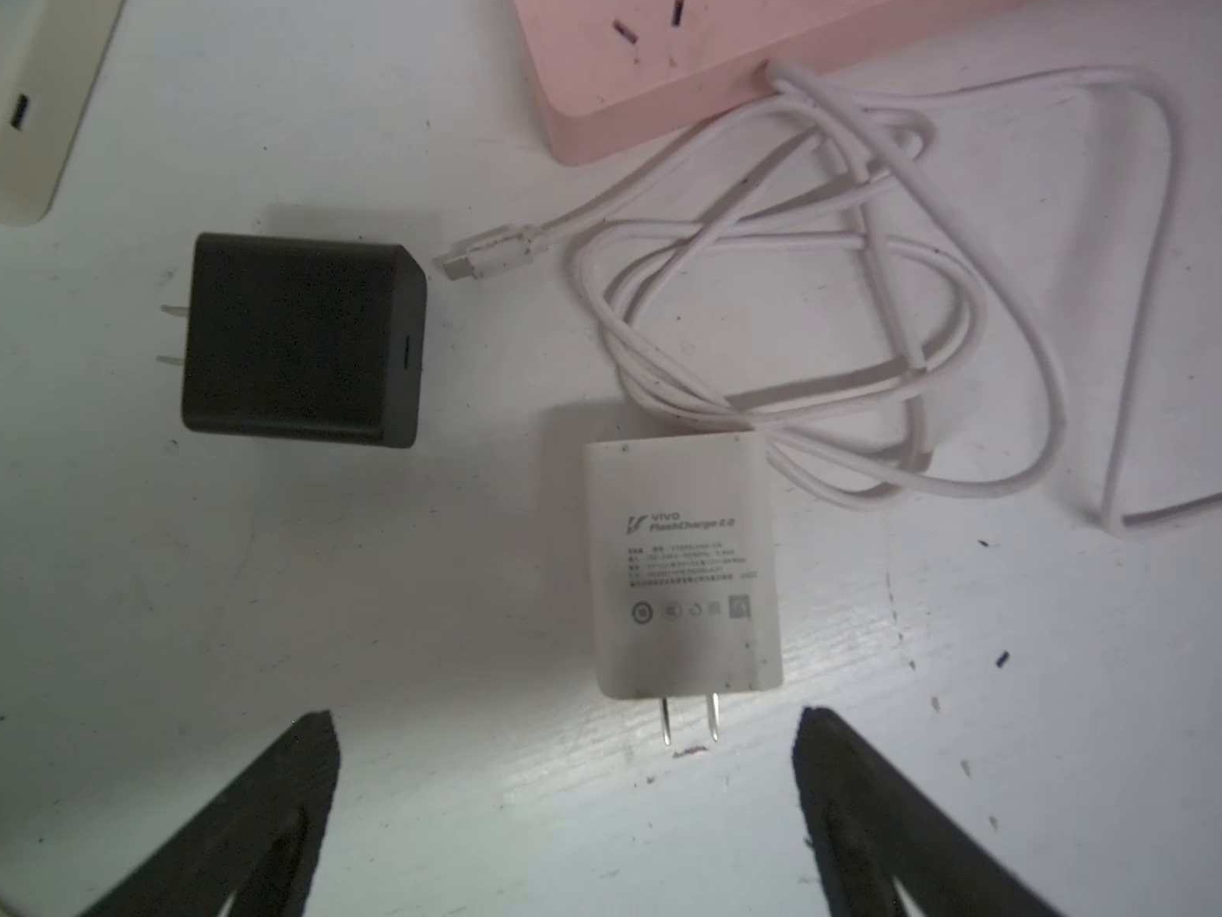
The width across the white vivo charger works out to 0.045 m.
